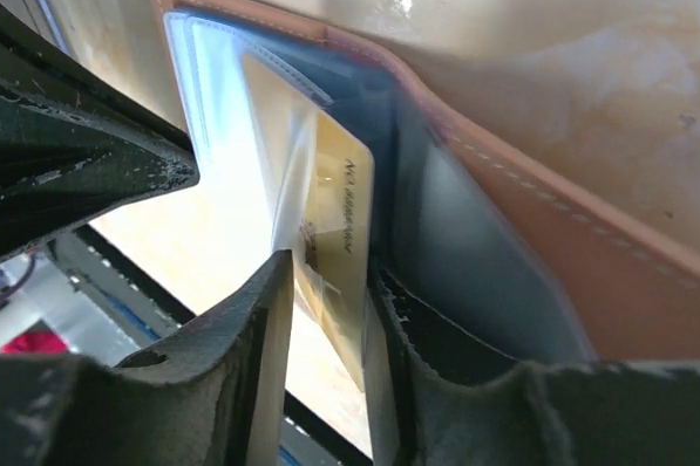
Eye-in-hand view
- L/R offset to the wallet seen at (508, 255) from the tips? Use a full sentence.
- Taken left-right from the claw, the wallet seen at (508, 255) is located 0.040 m to the right.
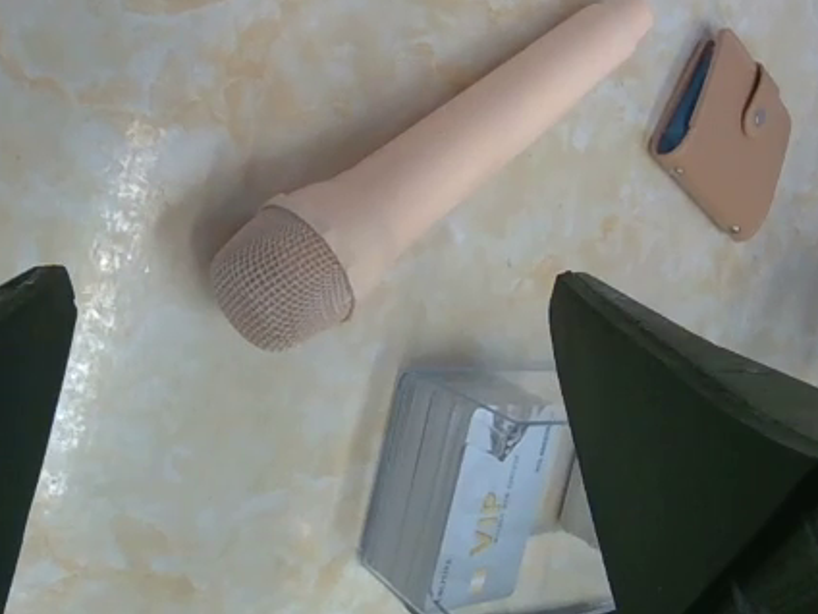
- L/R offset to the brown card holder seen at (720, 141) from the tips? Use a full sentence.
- Taken left-right from the claw, the brown card holder seen at (720, 141) is located 0.218 m to the right.
